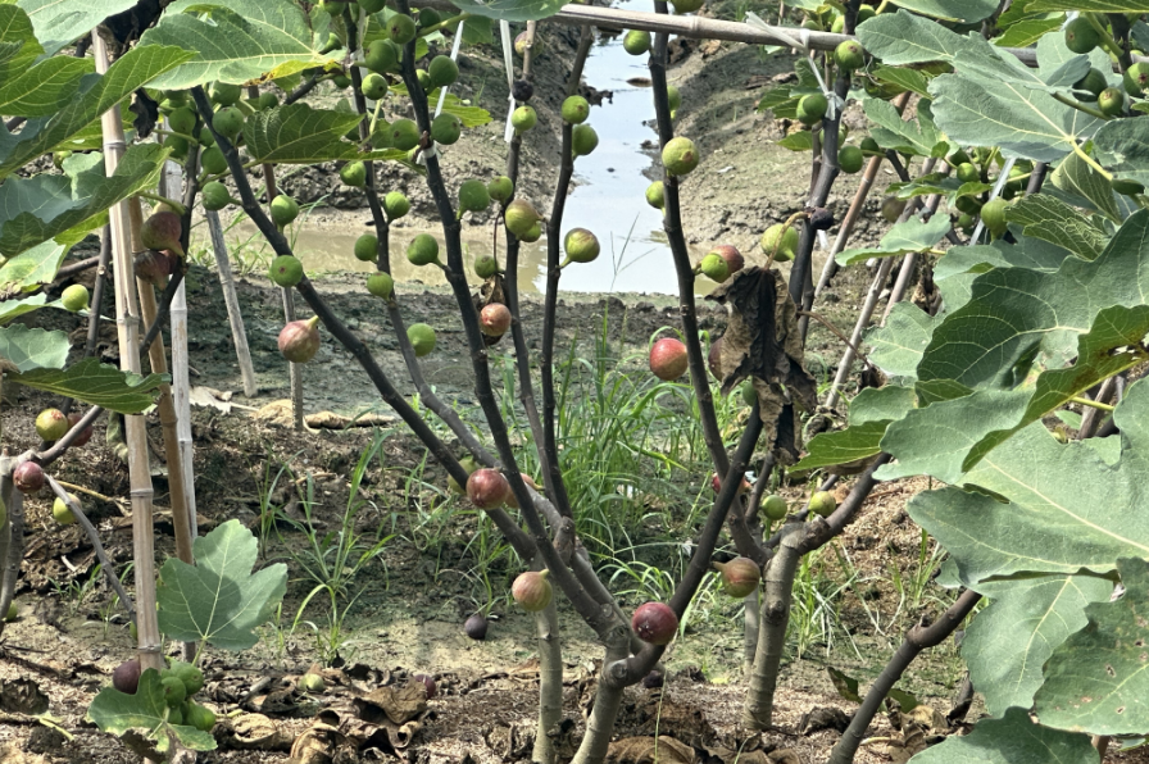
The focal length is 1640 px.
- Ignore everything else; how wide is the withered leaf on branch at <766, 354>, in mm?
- 101 millimetres
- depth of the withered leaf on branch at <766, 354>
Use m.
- 1.954 metres
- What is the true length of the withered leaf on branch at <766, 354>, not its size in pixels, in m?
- 0.236 metres
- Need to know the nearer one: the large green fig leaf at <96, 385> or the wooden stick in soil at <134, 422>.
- the large green fig leaf
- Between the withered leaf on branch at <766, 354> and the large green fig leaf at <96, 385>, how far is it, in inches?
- 30.5 inches
